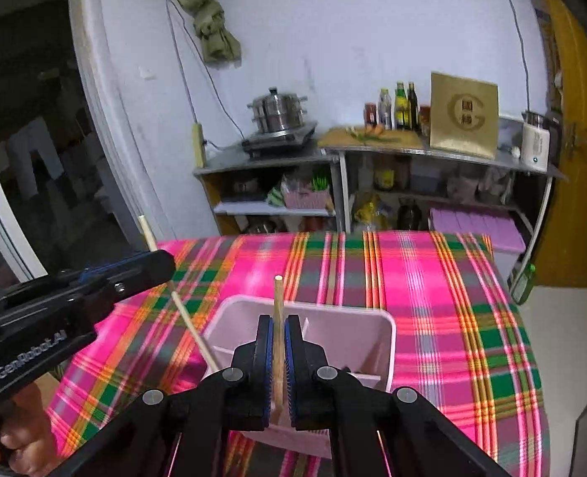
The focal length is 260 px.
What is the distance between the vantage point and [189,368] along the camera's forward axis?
30.7 cm

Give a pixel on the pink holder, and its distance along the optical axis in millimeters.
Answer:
(344, 334), 205 millimeters

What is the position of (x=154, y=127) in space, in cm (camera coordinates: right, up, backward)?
(-61.3, 52.0, -96.3)

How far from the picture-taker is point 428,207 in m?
1.314

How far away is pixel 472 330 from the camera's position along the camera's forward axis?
0.916ft

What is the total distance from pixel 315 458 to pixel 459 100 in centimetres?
108.0

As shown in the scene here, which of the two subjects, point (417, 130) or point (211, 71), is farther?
point (211, 71)

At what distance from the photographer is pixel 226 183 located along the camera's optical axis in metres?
1.403

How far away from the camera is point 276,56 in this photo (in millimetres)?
1195

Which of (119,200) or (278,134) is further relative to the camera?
(119,200)

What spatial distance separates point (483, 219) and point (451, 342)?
117.6cm

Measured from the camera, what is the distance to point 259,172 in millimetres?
1347

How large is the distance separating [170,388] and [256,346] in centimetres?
29.5

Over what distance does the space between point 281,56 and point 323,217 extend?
972 millimetres

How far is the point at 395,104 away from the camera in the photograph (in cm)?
115.1

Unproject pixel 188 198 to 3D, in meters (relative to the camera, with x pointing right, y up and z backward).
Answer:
(-0.533, 0.214, -1.230)

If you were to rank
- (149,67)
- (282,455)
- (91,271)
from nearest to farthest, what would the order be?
(91,271) → (282,455) → (149,67)

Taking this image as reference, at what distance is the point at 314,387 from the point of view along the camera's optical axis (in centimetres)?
7.2
